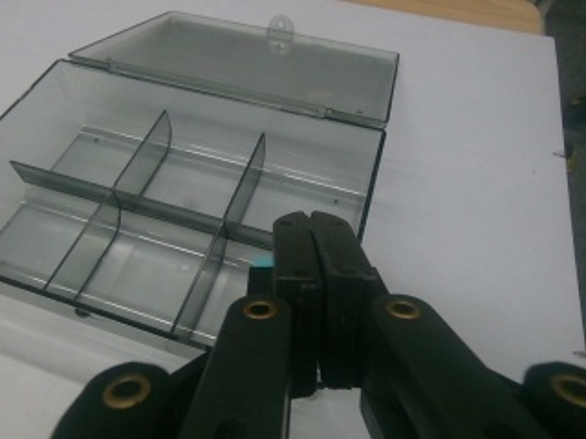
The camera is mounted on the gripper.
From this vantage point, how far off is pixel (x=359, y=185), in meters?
I'd estimate 0.224m.
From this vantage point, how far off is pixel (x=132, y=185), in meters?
I'd estimate 0.205m.
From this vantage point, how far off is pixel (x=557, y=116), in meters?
I'd estimate 0.272m.
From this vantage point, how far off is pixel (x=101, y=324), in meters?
I'd estimate 0.159m.
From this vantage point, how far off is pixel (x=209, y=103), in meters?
I'd estimate 0.212m.
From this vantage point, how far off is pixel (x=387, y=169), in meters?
I'd estimate 0.240m.
